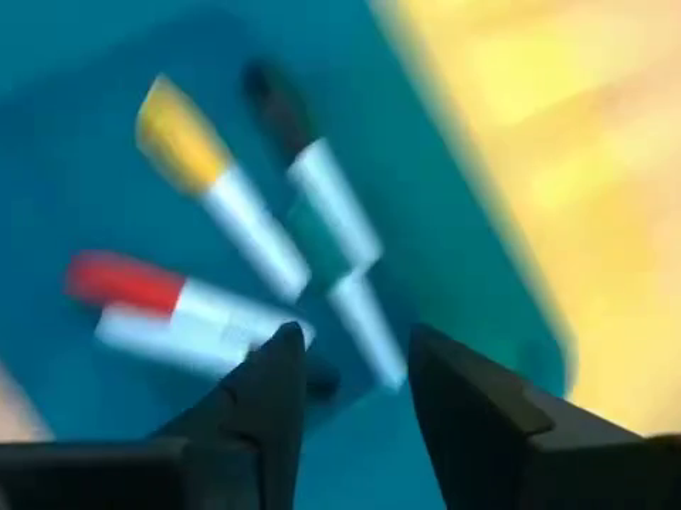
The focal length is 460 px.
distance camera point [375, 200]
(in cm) 19.5 cm
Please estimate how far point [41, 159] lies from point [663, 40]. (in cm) 29.7 cm
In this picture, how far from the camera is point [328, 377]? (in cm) 19.1 cm
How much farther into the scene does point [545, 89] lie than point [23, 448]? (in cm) 19.0 cm
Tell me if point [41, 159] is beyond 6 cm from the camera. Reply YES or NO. YES
